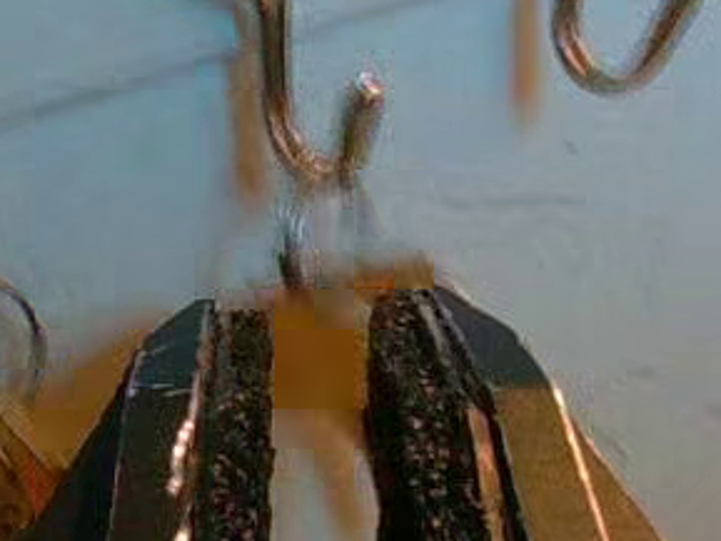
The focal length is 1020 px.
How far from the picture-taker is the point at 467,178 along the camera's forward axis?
0.482 feet

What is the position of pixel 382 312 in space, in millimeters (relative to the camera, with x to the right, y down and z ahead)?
(2, 4, 101)

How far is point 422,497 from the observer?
8.0 cm

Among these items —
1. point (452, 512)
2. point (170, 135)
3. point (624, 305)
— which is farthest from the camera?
point (624, 305)

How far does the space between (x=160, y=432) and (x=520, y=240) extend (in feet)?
0.292

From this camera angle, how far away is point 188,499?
0.252ft

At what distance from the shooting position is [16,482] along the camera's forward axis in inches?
4.60

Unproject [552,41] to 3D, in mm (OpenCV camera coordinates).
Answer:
(26, -32, 145)

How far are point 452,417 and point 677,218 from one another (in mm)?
108

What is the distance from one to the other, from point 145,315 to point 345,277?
2.9 centimetres

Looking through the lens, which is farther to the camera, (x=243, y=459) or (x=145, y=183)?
(x=145, y=183)

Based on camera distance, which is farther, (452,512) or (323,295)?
(323,295)

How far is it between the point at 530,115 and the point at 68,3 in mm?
71

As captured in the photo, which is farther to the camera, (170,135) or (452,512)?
(170,135)

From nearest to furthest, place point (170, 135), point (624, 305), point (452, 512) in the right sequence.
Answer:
1. point (452, 512)
2. point (170, 135)
3. point (624, 305)

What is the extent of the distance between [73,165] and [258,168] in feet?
0.080

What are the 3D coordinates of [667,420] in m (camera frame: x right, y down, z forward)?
(0.057, 0.028, 0.205)

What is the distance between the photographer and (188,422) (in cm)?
8.3

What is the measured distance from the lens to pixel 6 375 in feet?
0.384

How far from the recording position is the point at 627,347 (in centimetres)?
18.8

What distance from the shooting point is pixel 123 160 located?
0.381 ft

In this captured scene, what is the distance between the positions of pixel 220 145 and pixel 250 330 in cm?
3.1

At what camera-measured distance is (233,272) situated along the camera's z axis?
130 millimetres
